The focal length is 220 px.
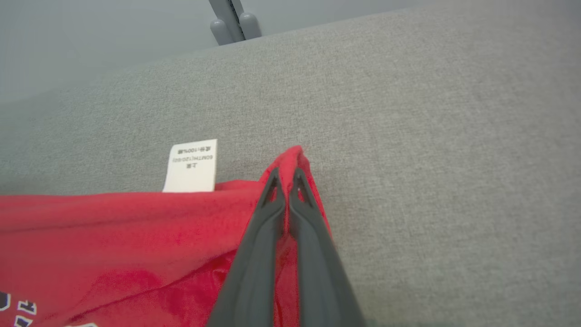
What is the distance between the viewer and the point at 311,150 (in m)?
0.168

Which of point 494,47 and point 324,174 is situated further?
point 494,47

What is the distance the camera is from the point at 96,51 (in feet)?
1.753

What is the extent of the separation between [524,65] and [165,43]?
0.641m

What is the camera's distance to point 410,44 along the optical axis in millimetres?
204

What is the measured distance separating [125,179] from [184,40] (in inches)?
18.26

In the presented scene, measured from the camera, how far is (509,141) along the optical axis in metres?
0.147

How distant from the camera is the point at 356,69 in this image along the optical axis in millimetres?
200

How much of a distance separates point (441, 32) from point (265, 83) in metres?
0.177

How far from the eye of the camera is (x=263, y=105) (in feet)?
0.650

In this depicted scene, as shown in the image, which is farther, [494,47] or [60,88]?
[60,88]

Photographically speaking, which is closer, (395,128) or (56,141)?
(395,128)

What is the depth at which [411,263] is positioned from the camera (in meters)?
0.127

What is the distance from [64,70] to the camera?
0.581 meters

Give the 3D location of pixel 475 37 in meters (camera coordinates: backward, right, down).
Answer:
(-0.196, 0.173, -0.114)

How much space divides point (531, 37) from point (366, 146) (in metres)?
0.195

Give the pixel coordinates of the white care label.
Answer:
[191, 166]

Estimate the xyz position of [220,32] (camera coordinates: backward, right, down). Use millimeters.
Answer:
(-498, -156, -293)
